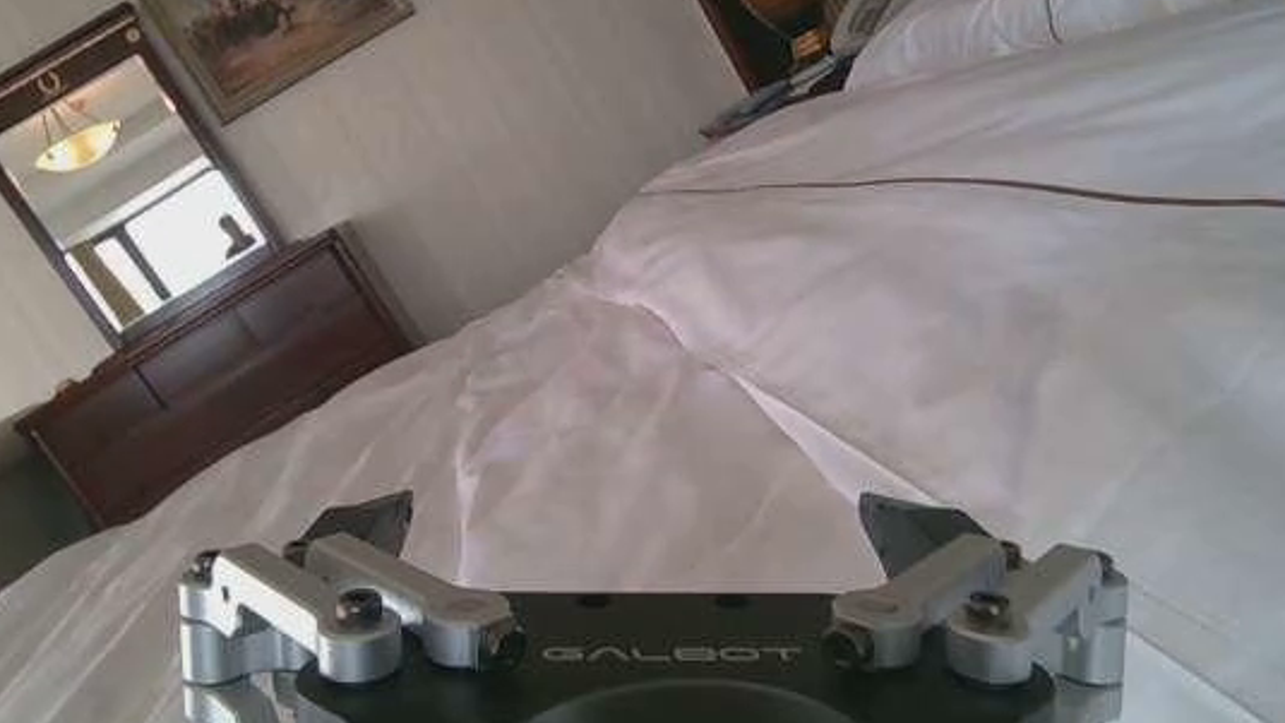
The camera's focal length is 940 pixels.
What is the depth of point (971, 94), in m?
0.713
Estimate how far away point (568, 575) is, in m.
0.538
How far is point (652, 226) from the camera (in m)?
1.111
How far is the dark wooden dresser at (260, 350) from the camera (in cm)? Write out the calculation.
Actual size ≈ 111.8 cm
Edge pixels: (63, 472), (372, 283)
Size in the image = √((372 - 63)² + (472 - 283)²) = 362 px
Distance from the camera = focal length · actual size / size in the image = 940 · 111.8 / 362 = 290.3 cm
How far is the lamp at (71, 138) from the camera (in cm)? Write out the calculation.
Actual size ≈ 22.4 cm
Edge pixels: (45, 135), (114, 145)
Size in the image = √((114 - 45)² + (145 - 135)²) = 70 px
Distance from the camera = focal length · actual size / size in the image = 940 · 22.4 / 70 = 300.8 cm
